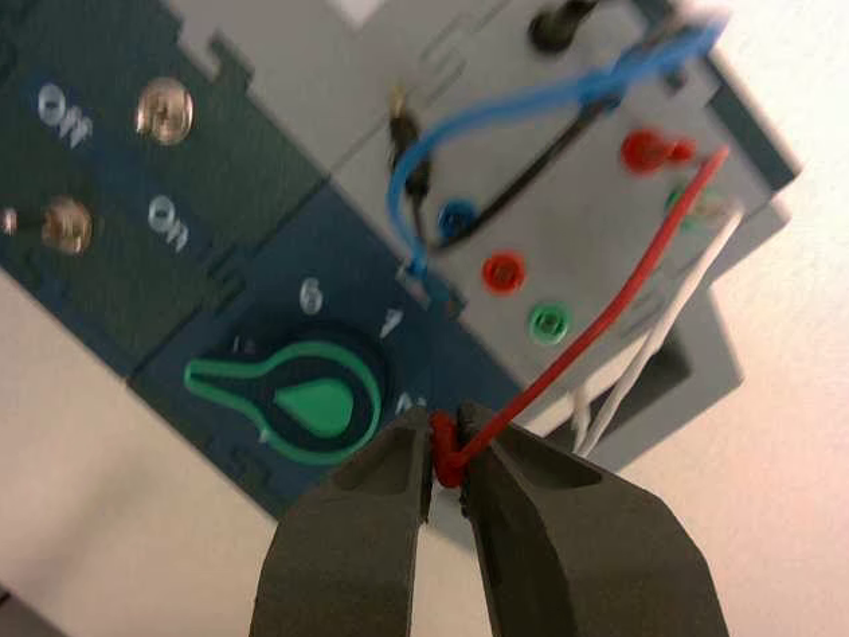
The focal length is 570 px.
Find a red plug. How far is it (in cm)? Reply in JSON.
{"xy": [648, 151], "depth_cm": 17.4}
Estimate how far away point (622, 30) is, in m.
0.167
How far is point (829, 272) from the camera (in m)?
0.269
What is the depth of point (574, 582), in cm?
7.0
